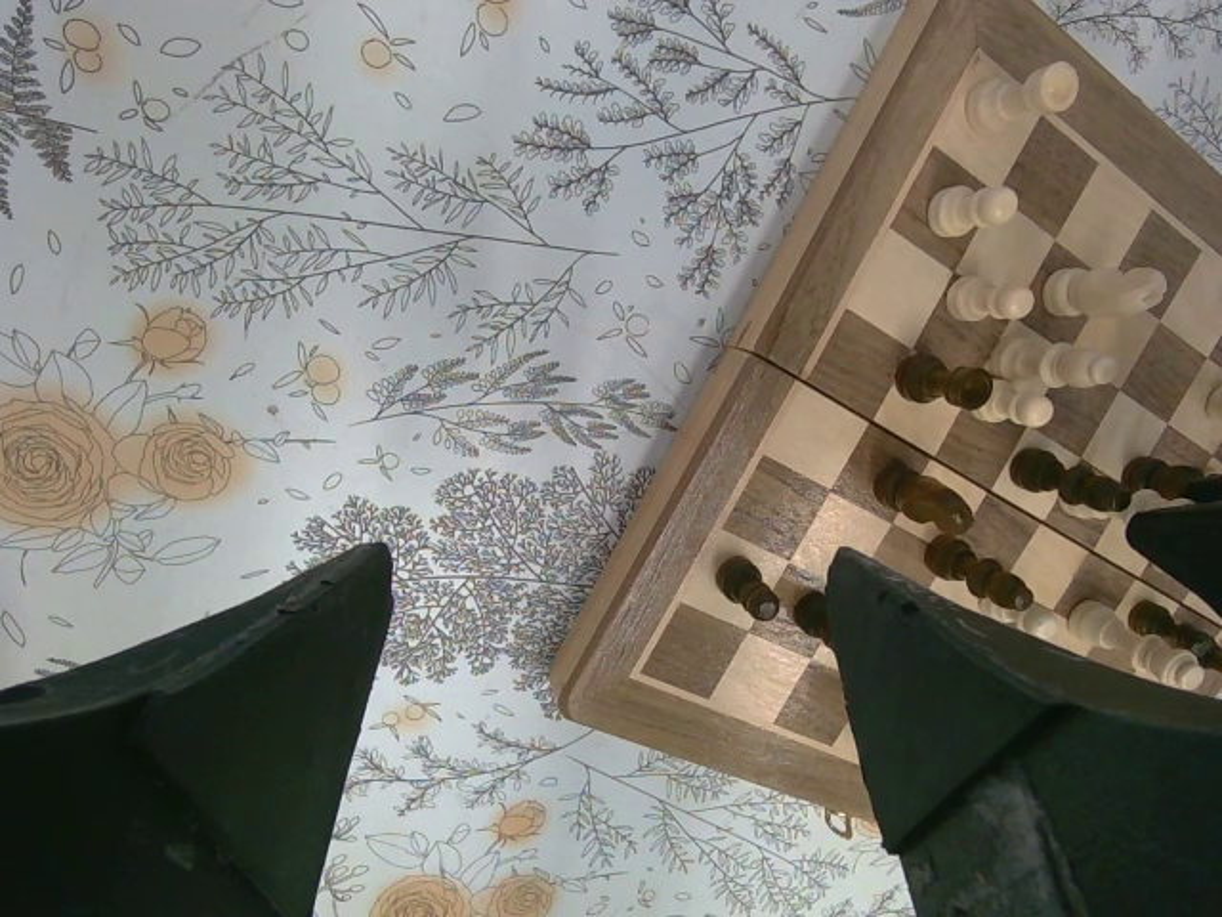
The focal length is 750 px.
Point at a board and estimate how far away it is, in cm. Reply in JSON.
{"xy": [787, 438], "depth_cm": 25.7}
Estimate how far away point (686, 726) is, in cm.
27.8
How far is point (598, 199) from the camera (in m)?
0.249
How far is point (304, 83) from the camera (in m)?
0.220
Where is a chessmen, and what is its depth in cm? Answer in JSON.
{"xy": [905, 491], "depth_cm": 26.0}
